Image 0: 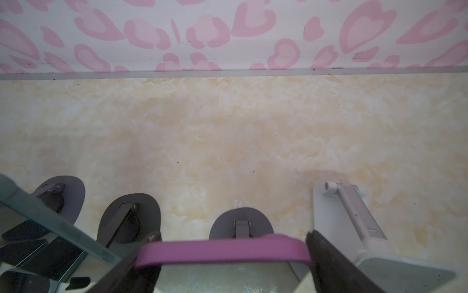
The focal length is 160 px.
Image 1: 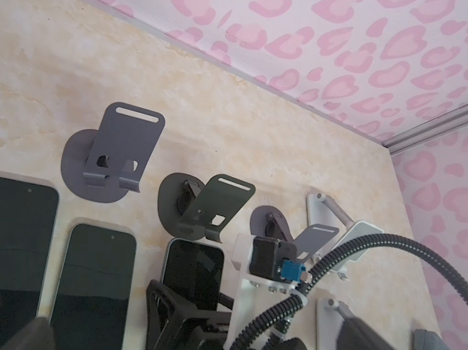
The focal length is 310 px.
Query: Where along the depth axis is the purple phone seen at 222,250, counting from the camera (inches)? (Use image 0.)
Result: 2.4
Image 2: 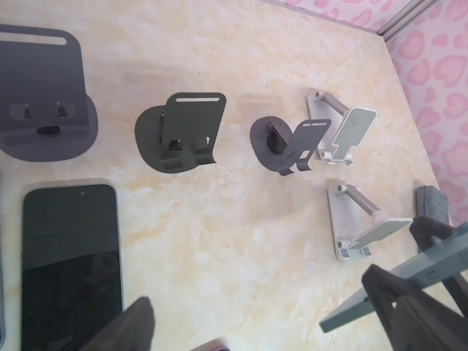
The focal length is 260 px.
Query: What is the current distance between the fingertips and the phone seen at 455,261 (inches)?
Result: 3.5
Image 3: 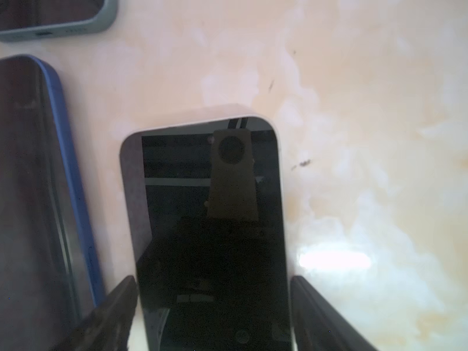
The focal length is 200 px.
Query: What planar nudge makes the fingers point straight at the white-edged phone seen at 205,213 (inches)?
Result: left 0.1, up 1.3
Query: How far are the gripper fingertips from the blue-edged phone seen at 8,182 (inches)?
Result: 4.3
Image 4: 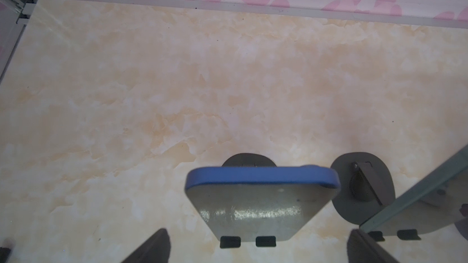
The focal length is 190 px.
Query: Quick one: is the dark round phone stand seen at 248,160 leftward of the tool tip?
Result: yes
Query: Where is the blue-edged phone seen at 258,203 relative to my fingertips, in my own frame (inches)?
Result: right 0.0, up 0.6, forward 0.3
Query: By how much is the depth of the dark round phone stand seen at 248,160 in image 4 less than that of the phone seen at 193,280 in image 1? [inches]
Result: 4.4
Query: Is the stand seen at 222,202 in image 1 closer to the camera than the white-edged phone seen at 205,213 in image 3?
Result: no
